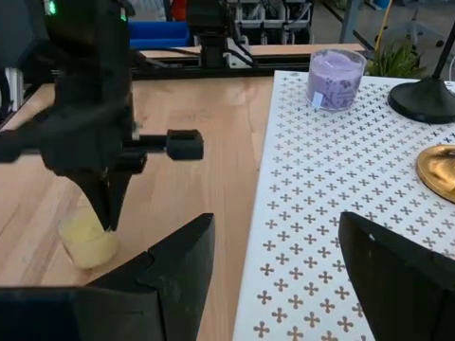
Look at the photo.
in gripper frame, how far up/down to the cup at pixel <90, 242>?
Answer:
0.114 meters down
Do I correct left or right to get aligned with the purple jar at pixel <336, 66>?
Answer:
right
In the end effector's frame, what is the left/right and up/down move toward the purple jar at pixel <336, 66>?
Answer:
0.072 meters right; 0.047 meters up
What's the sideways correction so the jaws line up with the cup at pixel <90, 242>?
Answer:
0.164 meters left
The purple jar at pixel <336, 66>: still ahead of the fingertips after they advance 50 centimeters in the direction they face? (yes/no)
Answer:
no
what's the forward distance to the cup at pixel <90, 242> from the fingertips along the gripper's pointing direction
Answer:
roughly 0.160 meters
